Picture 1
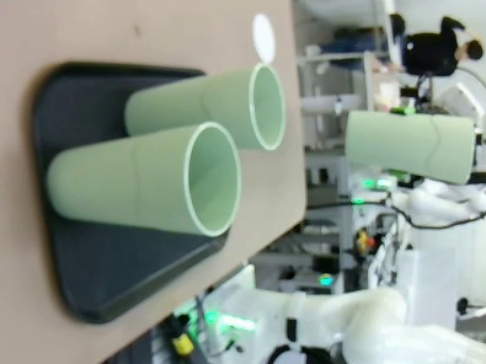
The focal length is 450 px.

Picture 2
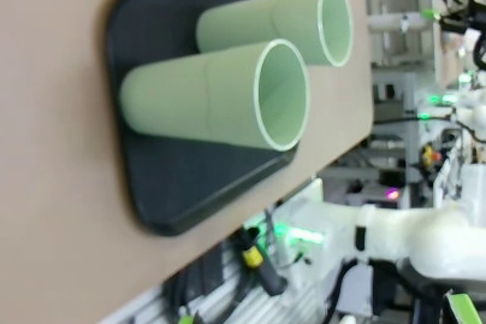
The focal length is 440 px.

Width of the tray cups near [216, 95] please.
For the tray cups near [216, 95], the width is 2.8 inches.
